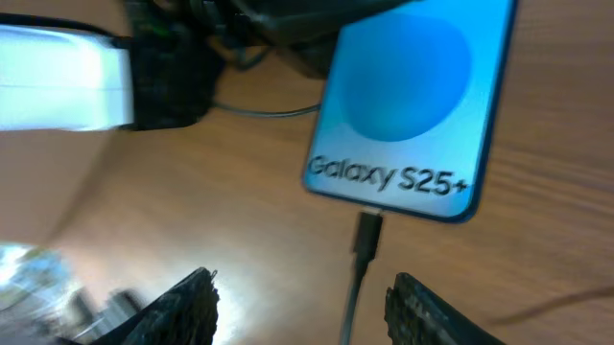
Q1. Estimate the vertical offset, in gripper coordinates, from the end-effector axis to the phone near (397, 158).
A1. Up by 0.024 meters.

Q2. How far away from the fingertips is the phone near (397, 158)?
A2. Approx. 0.062 meters.

